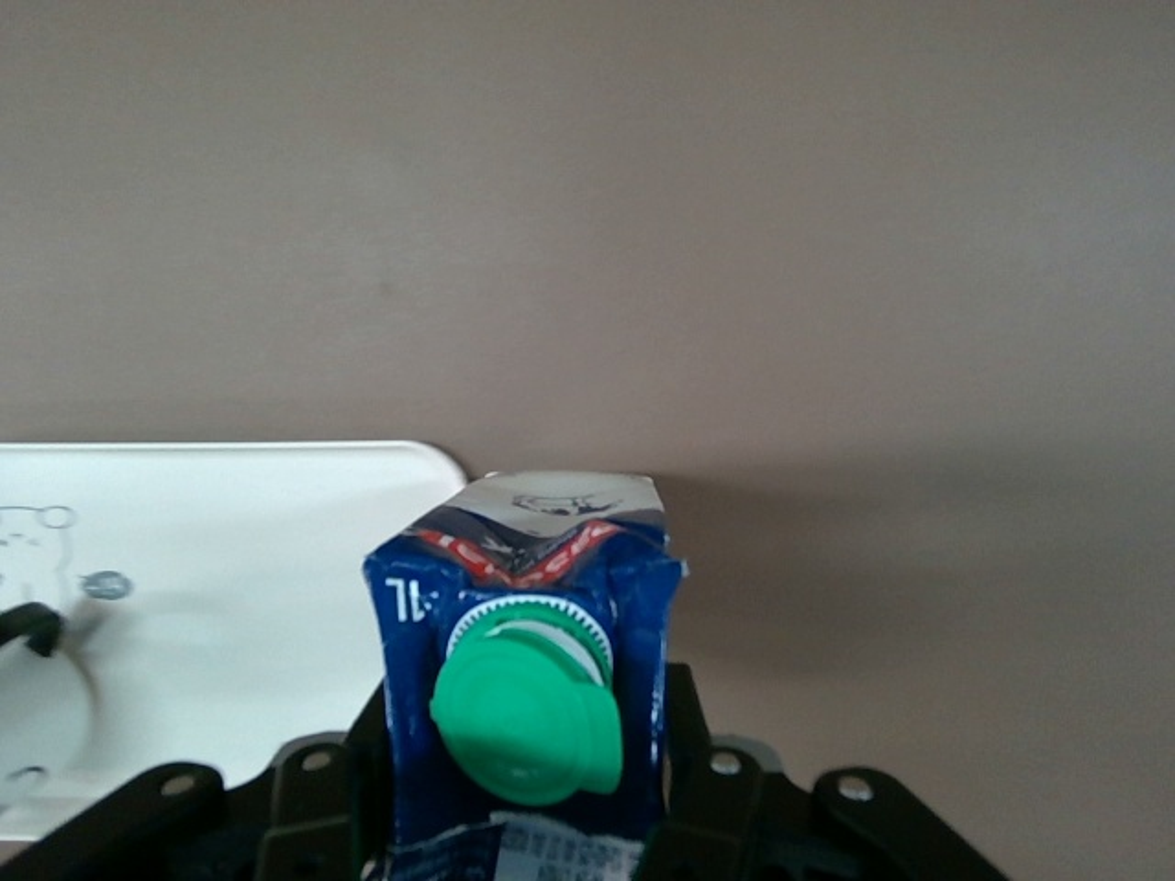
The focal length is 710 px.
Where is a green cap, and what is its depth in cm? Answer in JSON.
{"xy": [524, 705], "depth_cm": 12.0}
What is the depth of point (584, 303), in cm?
35.1
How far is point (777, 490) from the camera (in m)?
0.36
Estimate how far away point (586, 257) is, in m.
0.35
